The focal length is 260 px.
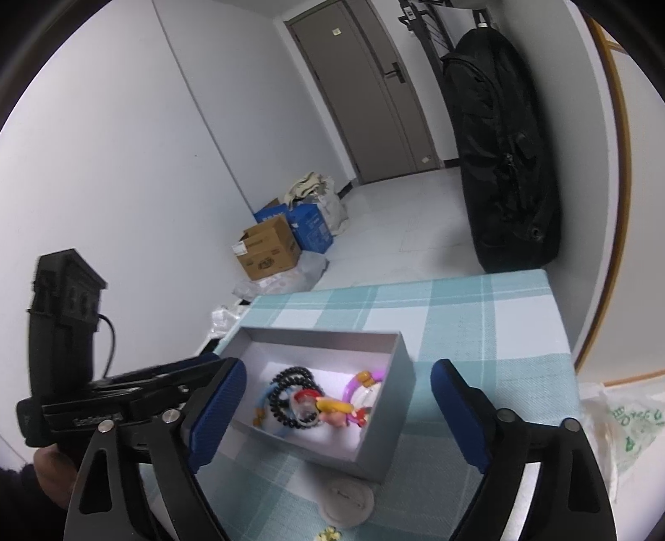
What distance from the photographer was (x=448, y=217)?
1.33m

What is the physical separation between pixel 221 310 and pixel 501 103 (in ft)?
3.93

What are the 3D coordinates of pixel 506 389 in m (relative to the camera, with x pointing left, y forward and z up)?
(-0.134, 0.150, -0.089)

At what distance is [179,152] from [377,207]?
1.36 metres

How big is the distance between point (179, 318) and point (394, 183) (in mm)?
2030

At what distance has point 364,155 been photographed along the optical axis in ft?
7.81

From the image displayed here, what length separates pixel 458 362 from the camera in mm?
195

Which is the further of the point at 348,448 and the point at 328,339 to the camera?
the point at 328,339

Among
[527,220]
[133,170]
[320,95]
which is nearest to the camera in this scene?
[527,220]

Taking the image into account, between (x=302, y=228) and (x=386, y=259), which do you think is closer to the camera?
(x=386, y=259)

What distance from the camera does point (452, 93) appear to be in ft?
0.98

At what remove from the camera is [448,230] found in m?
1.21

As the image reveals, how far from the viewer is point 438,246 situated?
44.73 inches

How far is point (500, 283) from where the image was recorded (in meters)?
0.24

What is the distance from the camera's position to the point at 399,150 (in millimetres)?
2212

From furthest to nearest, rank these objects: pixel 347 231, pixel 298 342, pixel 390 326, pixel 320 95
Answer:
pixel 320 95
pixel 347 231
pixel 390 326
pixel 298 342

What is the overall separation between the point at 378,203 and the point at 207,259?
4.270ft

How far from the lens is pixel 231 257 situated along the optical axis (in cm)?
127.6

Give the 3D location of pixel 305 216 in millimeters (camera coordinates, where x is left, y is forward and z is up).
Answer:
(145, 1386, 293)

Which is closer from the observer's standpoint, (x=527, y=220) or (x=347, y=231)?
(x=527, y=220)

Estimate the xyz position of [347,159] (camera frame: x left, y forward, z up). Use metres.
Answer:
(-0.147, 2.434, 1.116)

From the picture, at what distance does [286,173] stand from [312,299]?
1.56 m

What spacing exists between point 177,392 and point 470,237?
4.080 ft
